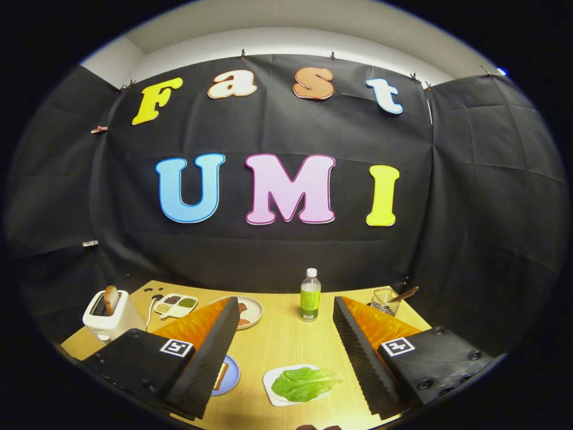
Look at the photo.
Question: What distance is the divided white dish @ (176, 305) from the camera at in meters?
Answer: About 0.577 m from the camera.

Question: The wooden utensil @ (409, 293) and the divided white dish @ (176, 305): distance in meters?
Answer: 0.817 m or so.

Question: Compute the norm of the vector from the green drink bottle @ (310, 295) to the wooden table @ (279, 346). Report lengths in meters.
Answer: Close to 0.202 m.

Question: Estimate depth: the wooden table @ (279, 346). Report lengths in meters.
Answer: 0.431 m or so.

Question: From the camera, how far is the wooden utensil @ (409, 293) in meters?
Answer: Looks like 0.478 m.

